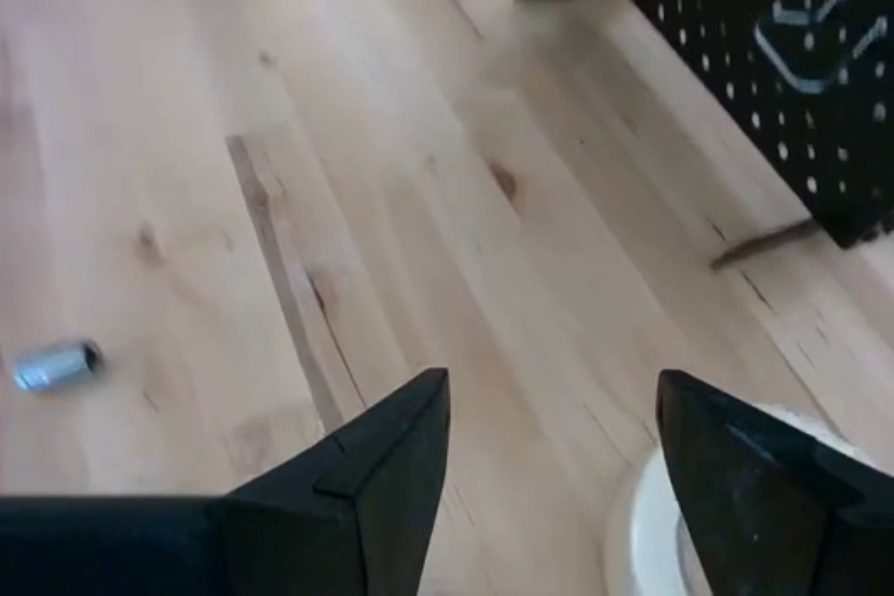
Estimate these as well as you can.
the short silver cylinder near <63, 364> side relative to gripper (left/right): Left.
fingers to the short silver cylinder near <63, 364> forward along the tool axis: 0.107 m.
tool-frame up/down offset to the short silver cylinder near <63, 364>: 0.052 m down.
